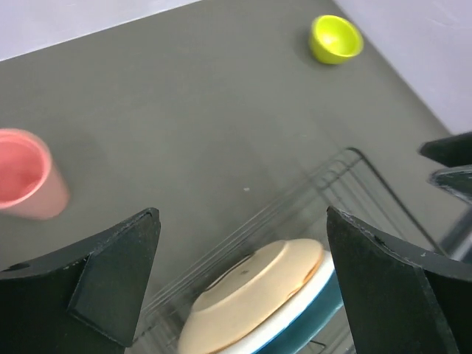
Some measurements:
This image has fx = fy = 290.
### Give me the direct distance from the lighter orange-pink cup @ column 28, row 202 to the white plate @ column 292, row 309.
Around 11.5 inches, point to point.

